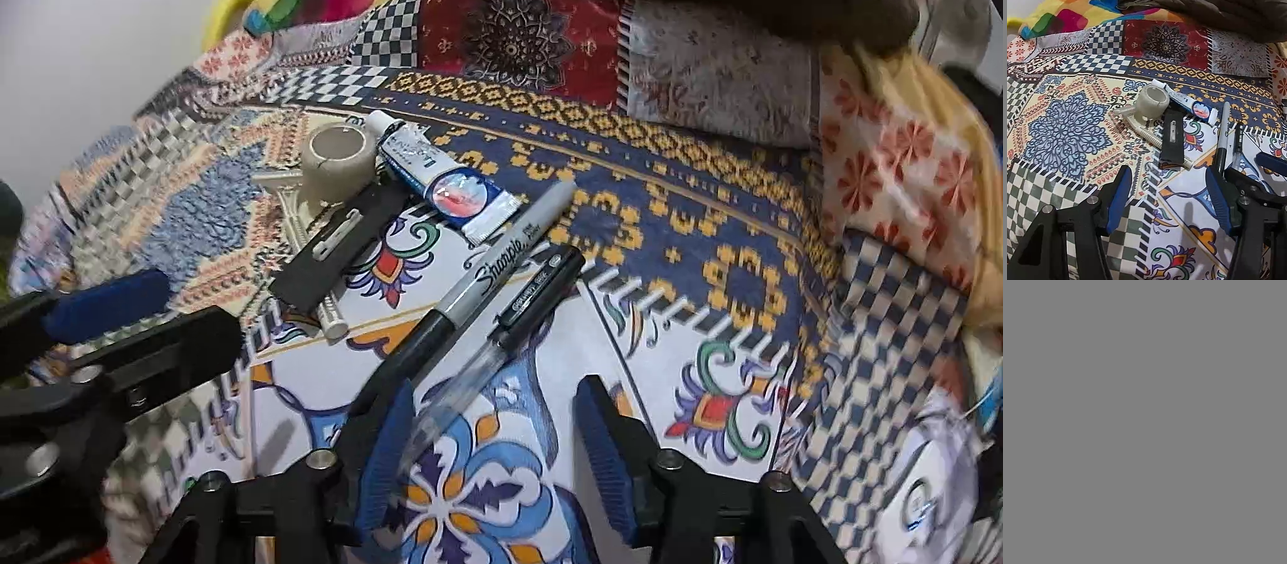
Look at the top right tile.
Distance between the bright multicoloured blanket at <1068, 8> and the squeezed white-and-blue tube at <1191, 106> please
Answer in centimetres.
54.6 centimetres
Distance between the flat black card at <1172, 141> and the black cap at <1238, 145> please
Answer in centimetres.
8.8 centimetres
Distance between the black Sharpie marker at <1222, 135> and the point at <1214, 141> please
Answer in centimetres.
1.4 centimetres
Distance between the point at <1108, 30> and the point at <1134, 129> please
Answer in centimetres.
29.8 centimetres
Distance between the point at <1198, 13> and the point at <1055, 41> please
Answer in centimetres.
42.7 centimetres
Distance between the point at <1120, 151> and the point at <1039, 175> please
Answer in centimetres.
10.6 centimetres
Are the camera and the squeezed white-and-blue tube at <1191, 106> separated by more than 10 centimetres? True or false?
true
What's the depth to the flat black card at <1172, 141> (centimetres)?
17.4 centimetres
